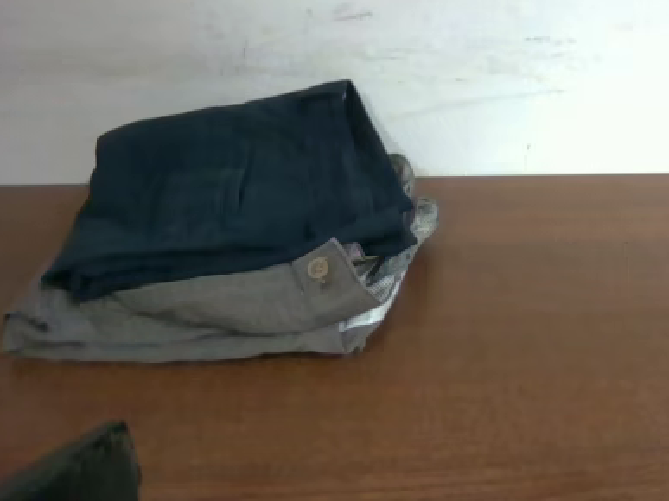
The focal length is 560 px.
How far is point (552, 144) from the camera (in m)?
0.614
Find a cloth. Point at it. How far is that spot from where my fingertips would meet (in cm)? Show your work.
Where the fingertips would meet: at (408, 448), depth ≈ 9.5 cm
Cloth: at (229, 185), depth ≈ 43.9 cm
Forward = object depth - fingertip depth = 43.9 - 9.5 = 34.4 cm
Right of the fingertips ≈ -14.4 cm
Down from the fingertips ≈ -8.4 cm
Distance = √(forward² + right² + down²) = √(34.4² + (-14.4)² + (-8.4)²) = 38.2 cm
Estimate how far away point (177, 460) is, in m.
0.300
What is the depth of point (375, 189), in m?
0.451
